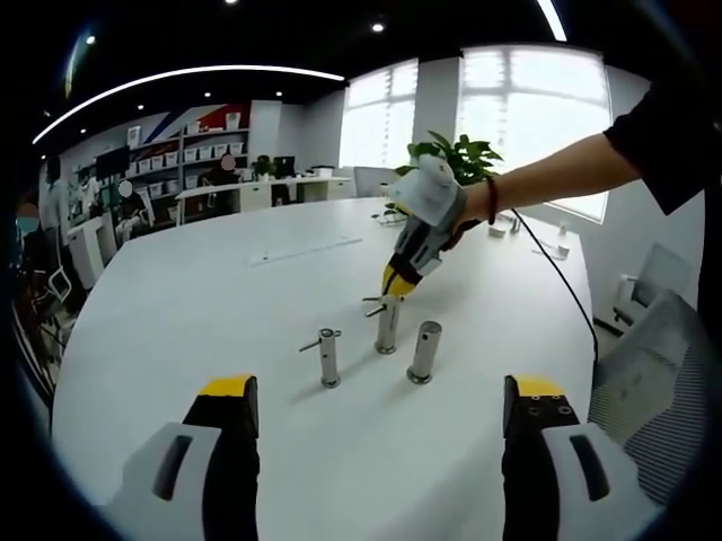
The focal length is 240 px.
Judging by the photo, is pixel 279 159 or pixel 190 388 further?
pixel 279 159

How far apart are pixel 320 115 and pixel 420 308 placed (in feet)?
17.976

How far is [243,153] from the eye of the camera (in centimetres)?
405.7

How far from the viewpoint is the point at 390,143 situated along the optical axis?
3203 mm

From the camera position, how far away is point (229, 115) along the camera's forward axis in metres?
3.516

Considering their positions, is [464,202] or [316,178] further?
[316,178]

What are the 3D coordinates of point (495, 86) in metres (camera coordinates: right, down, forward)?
(1.322, -2.083, 1.763)

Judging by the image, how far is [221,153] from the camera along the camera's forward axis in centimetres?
366.9

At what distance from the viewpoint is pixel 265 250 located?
1.667 ft

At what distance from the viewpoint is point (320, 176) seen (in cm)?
365.0

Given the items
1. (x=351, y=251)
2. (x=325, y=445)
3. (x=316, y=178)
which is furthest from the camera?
(x=316, y=178)

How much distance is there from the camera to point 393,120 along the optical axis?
305.5cm

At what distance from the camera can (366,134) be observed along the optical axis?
354.7 cm

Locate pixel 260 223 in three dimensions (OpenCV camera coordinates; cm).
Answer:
(-39.0, -17.2, 72.5)

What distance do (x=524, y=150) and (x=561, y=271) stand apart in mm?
2009

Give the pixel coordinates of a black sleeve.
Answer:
(666, 124)

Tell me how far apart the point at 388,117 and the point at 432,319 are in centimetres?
373.2

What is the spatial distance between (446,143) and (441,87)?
2.396 meters
